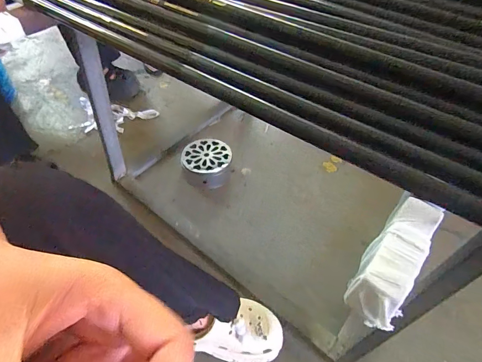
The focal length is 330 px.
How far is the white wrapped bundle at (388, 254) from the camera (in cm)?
20.8
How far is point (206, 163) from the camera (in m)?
0.903
